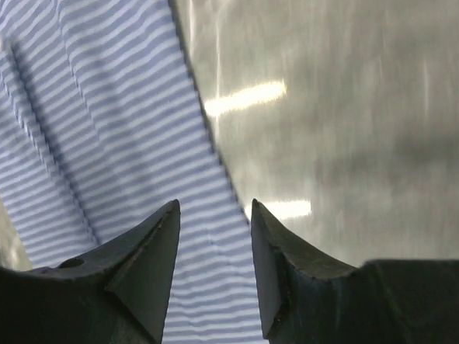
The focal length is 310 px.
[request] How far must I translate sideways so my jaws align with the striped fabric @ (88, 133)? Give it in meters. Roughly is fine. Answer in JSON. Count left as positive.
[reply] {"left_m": 0.12}
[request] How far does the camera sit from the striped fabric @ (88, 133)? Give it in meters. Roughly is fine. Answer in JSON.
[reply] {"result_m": 0.27}
